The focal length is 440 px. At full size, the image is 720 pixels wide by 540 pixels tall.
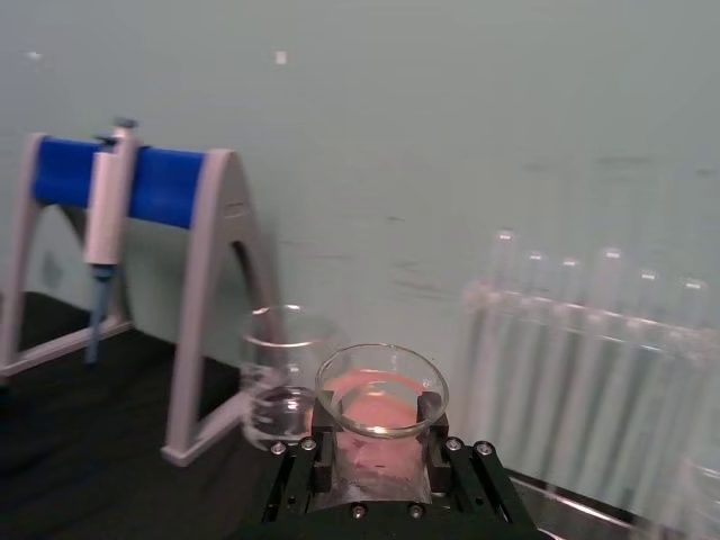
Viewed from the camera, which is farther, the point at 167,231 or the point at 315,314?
the point at 167,231

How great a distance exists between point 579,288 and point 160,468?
385 mm

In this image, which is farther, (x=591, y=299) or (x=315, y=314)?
(x=315, y=314)

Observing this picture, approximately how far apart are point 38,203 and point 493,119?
0.496 meters

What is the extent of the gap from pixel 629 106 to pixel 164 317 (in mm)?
580

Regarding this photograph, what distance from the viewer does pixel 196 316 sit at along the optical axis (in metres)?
0.379

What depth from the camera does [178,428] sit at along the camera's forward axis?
39.1 cm

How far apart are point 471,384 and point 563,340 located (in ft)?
0.304

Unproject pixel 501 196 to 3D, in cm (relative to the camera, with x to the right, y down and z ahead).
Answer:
(11.7, -6.0, 36.1)

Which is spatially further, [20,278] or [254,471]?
[20,278]

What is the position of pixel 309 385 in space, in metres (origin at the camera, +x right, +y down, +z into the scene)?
(-0.043, 0.105, 0.405)

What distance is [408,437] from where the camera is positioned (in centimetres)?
13.9

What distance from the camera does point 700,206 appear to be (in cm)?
30.0

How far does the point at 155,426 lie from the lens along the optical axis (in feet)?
1.442

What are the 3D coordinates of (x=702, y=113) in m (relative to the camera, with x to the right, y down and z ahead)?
(0.226, -0.103, 0.287)

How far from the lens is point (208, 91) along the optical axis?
0.481 m

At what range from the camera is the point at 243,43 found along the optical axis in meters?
0.444

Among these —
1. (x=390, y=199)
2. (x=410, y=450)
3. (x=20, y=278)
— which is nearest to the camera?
(x=410, y=450)

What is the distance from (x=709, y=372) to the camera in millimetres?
322

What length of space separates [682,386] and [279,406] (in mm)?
322

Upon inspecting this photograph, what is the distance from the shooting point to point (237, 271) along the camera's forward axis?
0.525 meters

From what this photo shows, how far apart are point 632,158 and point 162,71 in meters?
0.486

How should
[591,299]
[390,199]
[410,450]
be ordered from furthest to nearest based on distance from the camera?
[390,199] > [591,299] > [410,450]
